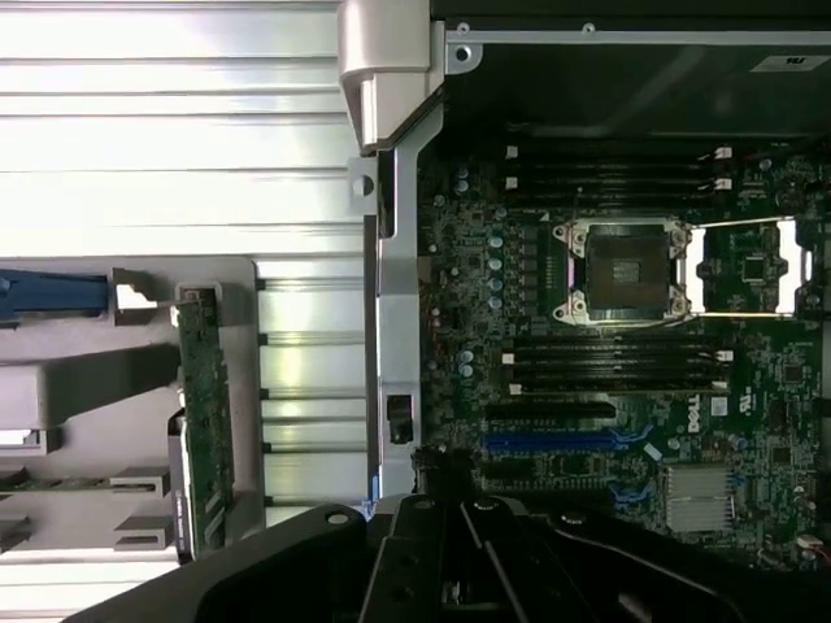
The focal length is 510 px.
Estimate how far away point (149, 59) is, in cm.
36.1
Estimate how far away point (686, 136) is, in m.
0.35
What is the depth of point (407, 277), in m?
0.21
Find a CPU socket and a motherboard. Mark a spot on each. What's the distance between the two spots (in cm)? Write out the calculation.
CPU socket: at (625, 265), depth ~ 35.0 cm
Motherboard: at (621, 295), depth ~ 35.1 cm
Offset in the image plane ~ 2.1 cm
Depth offset = 35.1 - 35.0 = 0.1 cm
Straight-line distance = sqrt(offset in the image plane**2 + depth offset**2) = sqrt(2.1**2 + 0.1**2) = 2.1 cm
